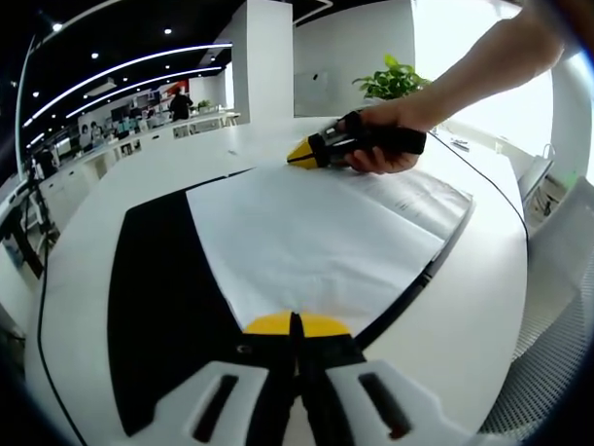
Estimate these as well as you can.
Say which is more distant from the camera: the surface at 224,92 or the folder at 153,298.
1. the surface at 224,92
2. the folder at 153,298
1
Please identify which of the surface at 255,54 and the surface at 344,311 is nearest the camera.
1. the surface at 344,311
2. the surface at 255,54
1
The surface at 331,58 — depth?
1. 17.041 m
2. 8.934 m
3. 2.455 m
4. 4.684 m
3
Estimate, in the real 3D scene, the distance from the surface at 255,54 to the folder at 153,298.
1. 1.757 m
2. 2.980 m
3. 8.577 m
4. 5.056 m
2
what's the real distance the surface at 277,293 to the surface at 331,58
1. 3.570 m
2. 1.819 m
1
